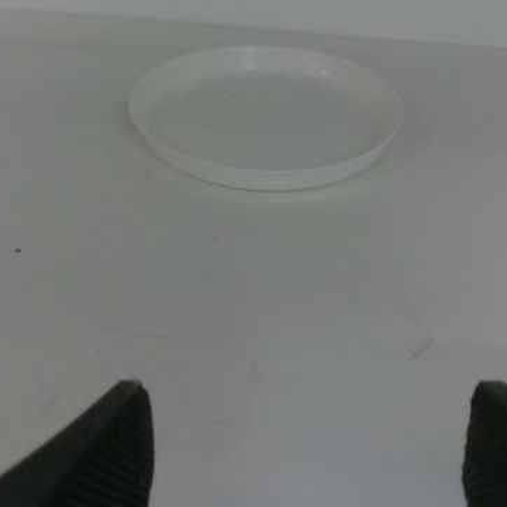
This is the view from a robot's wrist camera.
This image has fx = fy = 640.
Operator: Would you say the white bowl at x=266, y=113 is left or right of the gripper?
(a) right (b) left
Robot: (b) left
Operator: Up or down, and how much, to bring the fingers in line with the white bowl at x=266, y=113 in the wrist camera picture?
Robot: 5 mm up
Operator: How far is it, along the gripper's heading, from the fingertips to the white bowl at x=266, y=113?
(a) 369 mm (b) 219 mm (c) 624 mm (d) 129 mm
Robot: (a) 369 mm
